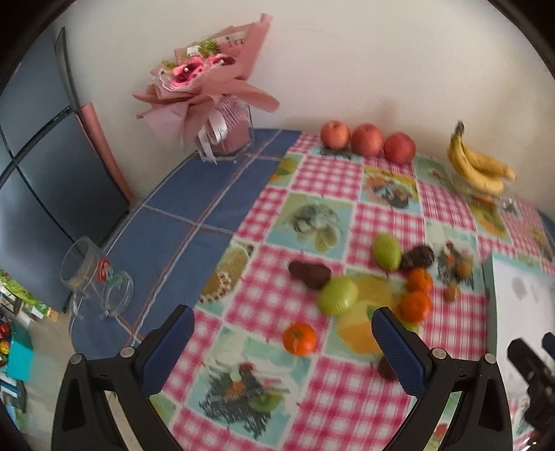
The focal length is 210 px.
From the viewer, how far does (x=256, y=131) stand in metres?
0.567

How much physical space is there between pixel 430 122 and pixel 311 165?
1.105ft

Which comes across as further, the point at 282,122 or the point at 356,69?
the point at 282,122

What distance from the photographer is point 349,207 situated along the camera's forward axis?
33.7cm

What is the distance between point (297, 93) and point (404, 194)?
0.371m

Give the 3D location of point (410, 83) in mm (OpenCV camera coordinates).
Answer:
(299, -370, 316)

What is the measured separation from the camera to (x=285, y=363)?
8.33 inches

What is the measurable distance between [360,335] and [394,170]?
353 millimetres

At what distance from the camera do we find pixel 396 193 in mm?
345

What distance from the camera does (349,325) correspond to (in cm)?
22.9

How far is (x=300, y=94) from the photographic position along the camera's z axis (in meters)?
0.454

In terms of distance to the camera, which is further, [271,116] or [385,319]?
[271,116]

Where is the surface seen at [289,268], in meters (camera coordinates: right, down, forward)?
(0.011, 0.030, 0.269)

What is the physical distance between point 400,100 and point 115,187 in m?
1.444

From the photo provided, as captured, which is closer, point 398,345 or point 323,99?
point 398,345

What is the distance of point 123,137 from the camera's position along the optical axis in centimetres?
84.6

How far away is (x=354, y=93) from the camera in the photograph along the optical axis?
0.401m

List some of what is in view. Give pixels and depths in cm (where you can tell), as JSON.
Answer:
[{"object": "checked tablecloth", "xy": [277, 180], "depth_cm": 39.8}, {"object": "glass mug", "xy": [93, 278]}, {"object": "tangerine", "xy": [299, 338], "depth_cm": 20.0}, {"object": "pink bouquet", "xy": [207, 76], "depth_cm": 24.9}]
